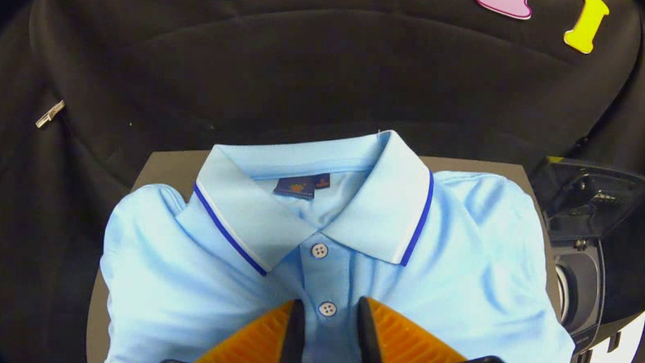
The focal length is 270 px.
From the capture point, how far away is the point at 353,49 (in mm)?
526

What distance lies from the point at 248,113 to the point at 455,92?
55.0 centimetres

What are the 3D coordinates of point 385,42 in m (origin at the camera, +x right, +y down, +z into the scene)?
(0.134, -0.357, 0.504)

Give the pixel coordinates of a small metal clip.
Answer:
(49, 113)

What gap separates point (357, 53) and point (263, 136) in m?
0.377

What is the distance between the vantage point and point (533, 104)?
0.584m

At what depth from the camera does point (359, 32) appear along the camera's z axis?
48.8 cm

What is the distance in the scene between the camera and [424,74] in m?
0.568

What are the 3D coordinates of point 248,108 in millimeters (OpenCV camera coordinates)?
(-194, -224, 665)

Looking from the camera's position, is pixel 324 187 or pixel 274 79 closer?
pixel 324 187

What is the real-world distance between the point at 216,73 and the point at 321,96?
0.271 m

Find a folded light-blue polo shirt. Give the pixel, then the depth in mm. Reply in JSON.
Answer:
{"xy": [189, 280], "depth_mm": 140}

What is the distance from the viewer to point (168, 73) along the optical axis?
54.2 centimetres

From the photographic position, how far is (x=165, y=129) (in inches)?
27.87

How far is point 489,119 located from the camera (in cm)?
66.4

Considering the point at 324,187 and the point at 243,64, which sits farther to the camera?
the point at 243,64

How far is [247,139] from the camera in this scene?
2.498 feet

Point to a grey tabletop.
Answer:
(162,172)

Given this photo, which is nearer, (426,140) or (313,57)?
(313,57)

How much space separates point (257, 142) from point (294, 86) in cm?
23.9

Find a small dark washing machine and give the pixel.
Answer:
[584,288]
